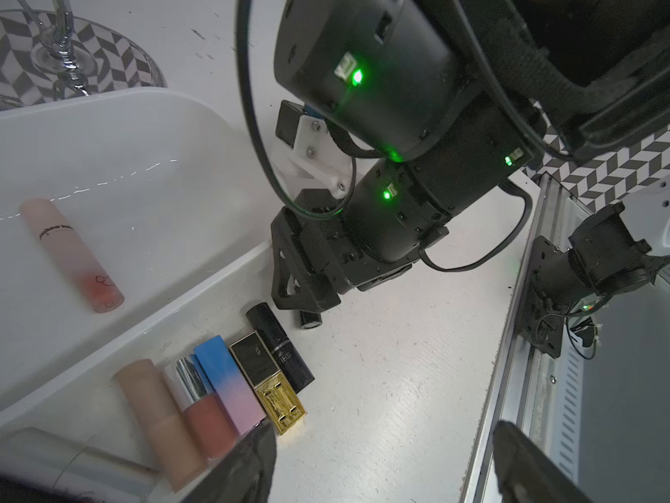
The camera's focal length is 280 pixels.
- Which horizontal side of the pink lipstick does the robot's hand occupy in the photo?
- right
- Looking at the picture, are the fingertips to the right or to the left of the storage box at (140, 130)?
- right
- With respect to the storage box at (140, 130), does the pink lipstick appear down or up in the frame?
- down
